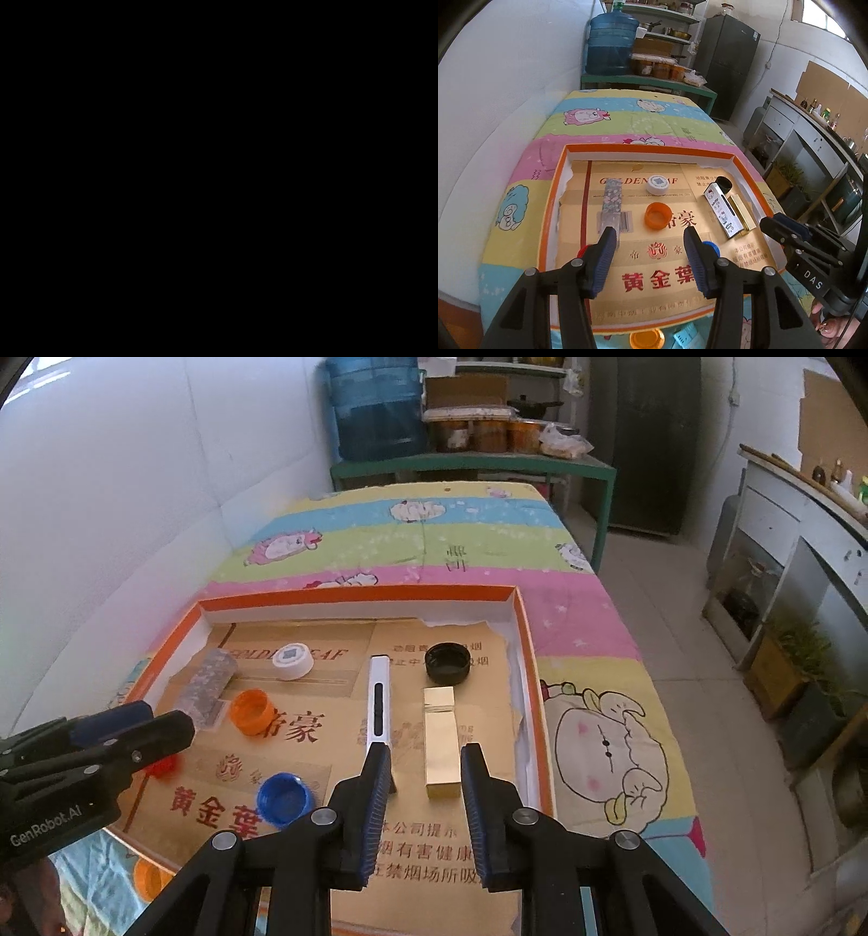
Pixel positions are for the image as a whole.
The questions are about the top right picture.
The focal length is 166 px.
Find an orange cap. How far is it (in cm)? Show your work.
Pixel: (657, 214)
Opposite edges: (654, 230), (661, 202)
Size in the image = √((661 - 654)² + (230 - 202)²) = 29 px
Actual size ≈ 3.3 cm
Depth = focal length × actual size / size in the image = 166 × 3.3 / 29 = 18.9 cm
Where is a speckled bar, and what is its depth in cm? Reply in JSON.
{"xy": [611, 204], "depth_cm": 17.2}
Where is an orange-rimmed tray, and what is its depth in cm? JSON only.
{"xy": [564, 161], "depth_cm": 20.9}
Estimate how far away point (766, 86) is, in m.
1.379
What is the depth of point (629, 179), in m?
0.234
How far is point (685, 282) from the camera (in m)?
0.150
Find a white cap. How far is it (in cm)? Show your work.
Pixel: (657, 184)
Opposite edges: (646, 182), (668, 188)
Size in the image = √((668 - 646)² + (188 - 182)²) = 23 px
Actual size ≈ 2.9 cm
Depth = focal length × actual size / size in the image = 166 × 2.9 / 23 = 20.9 cm
